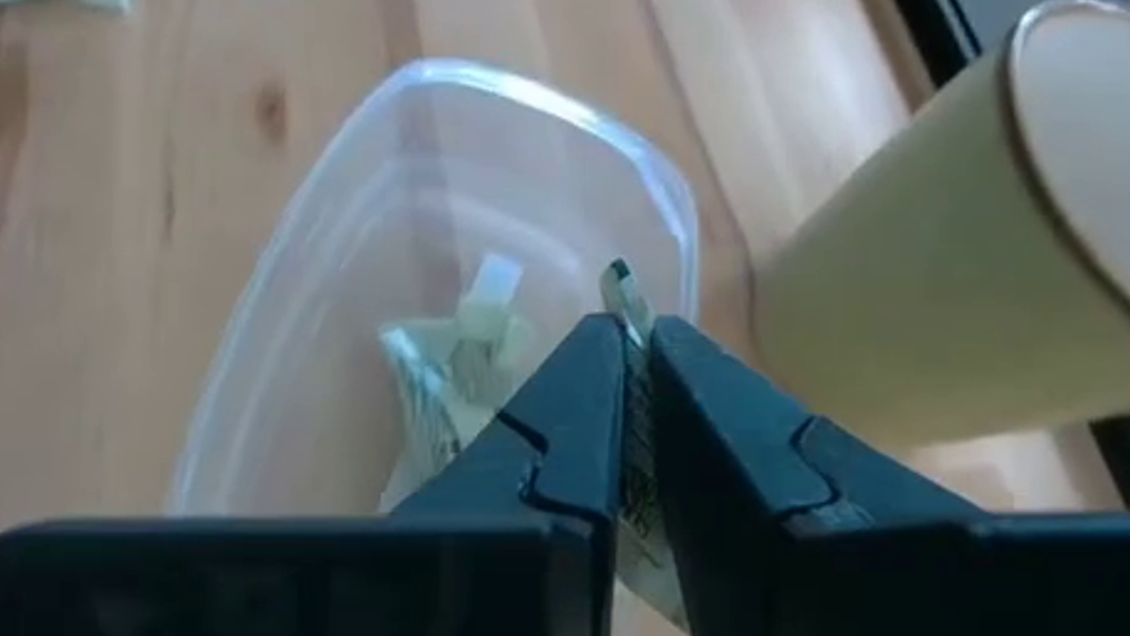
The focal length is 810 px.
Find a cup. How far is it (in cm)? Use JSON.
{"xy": [1064, 266], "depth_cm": 15.7}
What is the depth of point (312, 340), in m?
0.207
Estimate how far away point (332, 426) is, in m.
0.199
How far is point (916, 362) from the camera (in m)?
0.200
